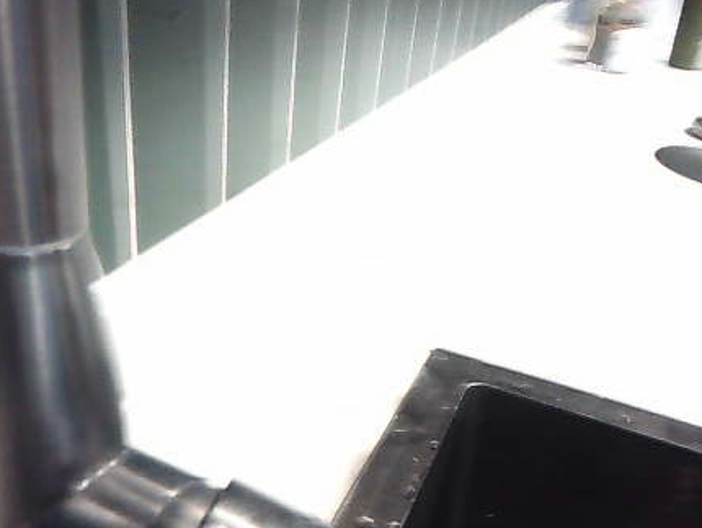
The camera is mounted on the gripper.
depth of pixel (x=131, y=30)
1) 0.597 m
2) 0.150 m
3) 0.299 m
3
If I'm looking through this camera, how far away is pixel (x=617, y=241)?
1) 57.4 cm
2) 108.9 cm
1
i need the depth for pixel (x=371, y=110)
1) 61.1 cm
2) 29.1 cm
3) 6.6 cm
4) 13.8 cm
1
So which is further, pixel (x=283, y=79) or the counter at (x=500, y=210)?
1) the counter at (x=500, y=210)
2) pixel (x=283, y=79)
1
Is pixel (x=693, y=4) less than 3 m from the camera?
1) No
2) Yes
2
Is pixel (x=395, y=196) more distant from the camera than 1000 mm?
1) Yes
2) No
2
